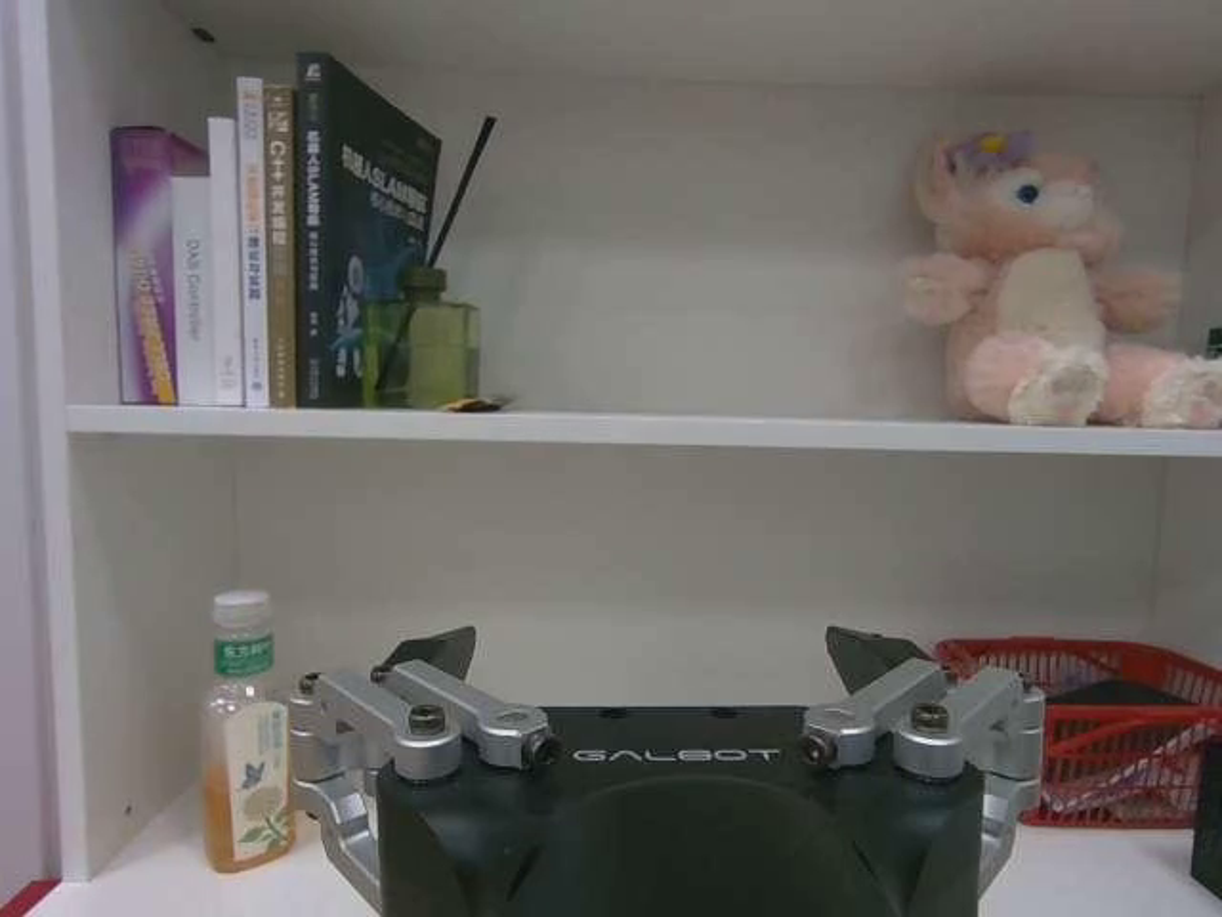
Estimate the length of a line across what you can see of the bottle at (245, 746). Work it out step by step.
Actual size ≈ 20.6 cm
Endpoints: (240, 591), (250, 866)
Size in pixels = √((250 − 240)² + (866 − 591)²) = 275 px
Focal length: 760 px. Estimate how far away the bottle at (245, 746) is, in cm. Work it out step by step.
Depth = focal length × actual size ÷ size in pixels = 760 × 20.6 ÷ 275 = 56.9 cm
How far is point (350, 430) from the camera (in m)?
0.512
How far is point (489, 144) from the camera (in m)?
0.728
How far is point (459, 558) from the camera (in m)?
0.767
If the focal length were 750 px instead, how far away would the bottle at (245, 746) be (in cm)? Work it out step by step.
Depth = focal length × actual size ÷ size in pixels = 750 × 20.6 ÷ 275 = 56.2 cm
